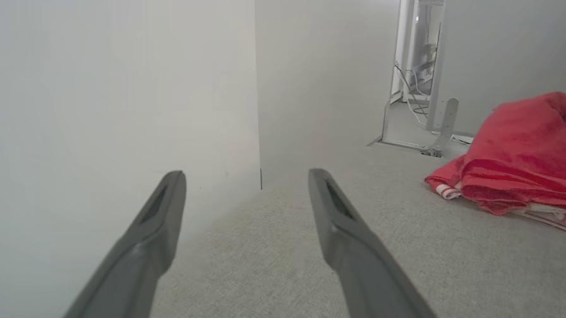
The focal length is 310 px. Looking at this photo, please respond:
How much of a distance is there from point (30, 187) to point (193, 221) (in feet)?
0.870

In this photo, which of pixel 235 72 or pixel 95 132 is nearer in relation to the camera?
pixel 95 132

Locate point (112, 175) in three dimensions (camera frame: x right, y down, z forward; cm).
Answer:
(-22.9, 2.3, 40.2)

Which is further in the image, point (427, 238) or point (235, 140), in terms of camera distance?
point (235, 140)

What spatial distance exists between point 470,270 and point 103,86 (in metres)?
0.428

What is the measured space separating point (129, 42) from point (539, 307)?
1.574 feet

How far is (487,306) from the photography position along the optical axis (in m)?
0.246

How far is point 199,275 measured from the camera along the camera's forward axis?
0.926 ft

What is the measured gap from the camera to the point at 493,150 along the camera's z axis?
401mm

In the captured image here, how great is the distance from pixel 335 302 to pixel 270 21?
50.9 cm

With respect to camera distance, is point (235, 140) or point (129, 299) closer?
point (129, 299)

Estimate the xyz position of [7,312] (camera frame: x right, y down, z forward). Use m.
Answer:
(-0.319, 0.182, 0.338)

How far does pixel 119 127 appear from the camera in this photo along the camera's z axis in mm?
392

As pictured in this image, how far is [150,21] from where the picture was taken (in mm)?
386

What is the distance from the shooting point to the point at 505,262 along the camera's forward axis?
0.948ft

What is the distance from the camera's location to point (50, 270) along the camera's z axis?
0.367m

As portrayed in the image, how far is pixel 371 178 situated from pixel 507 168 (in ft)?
0.499

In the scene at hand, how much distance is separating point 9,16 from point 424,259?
453 mm

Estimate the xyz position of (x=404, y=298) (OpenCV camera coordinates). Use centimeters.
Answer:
(2.4, 2.8, 6.7)

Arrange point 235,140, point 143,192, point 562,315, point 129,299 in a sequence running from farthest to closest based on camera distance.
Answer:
1. point 235,140
2. point 143,192
3. point 562,315
4. point 129,299

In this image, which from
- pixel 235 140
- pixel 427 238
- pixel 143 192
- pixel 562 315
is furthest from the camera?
pixel 235 140

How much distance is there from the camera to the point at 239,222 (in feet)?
1.178

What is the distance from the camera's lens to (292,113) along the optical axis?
2.348 ft
